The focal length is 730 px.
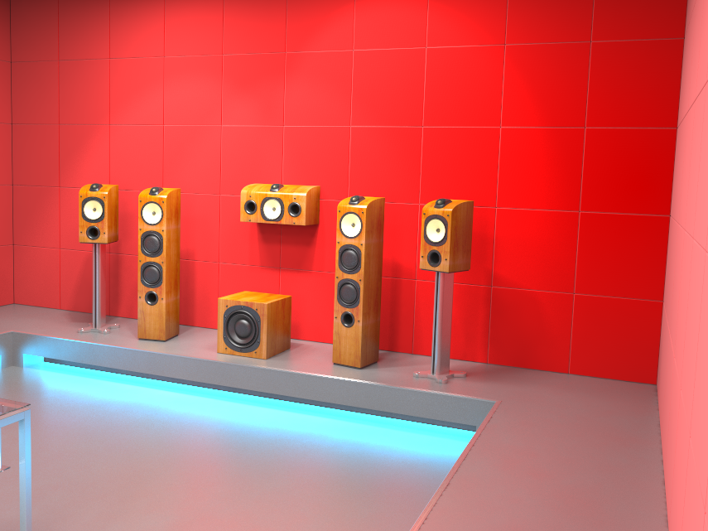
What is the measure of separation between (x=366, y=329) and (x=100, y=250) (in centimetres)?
206

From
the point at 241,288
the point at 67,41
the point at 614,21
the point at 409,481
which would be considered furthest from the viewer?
the point at 67,41

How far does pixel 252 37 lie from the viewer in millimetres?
5108

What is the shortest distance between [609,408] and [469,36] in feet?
7.74

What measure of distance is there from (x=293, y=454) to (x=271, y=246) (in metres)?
1.86

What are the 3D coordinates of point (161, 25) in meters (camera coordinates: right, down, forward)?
(-1.43, -1.77, 5.37)

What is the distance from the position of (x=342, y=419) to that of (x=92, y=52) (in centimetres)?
347

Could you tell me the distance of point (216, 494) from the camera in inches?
128

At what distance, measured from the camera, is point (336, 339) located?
4.54m

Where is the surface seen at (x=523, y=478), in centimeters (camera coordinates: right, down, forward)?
(67, 84, 294)

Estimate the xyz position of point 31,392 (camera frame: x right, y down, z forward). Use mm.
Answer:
(-2031, 797, 4590)

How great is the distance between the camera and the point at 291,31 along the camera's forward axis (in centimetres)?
500

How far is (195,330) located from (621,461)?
10.5 feet

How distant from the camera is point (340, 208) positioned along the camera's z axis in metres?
4.45

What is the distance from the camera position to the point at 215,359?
15.1 ft

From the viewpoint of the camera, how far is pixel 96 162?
5702mm

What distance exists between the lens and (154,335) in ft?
16.4

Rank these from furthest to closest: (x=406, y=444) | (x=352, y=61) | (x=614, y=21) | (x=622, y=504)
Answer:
(x=352, y=61)
(x=614, y=21)
(x=406, y=444)
(x=622, y=504)

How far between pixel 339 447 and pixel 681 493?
6.67ft

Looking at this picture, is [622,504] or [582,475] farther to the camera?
[582,475]

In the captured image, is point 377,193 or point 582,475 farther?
point 377,193

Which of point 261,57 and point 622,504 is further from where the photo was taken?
point 261,57

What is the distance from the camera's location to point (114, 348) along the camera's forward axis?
190 inches
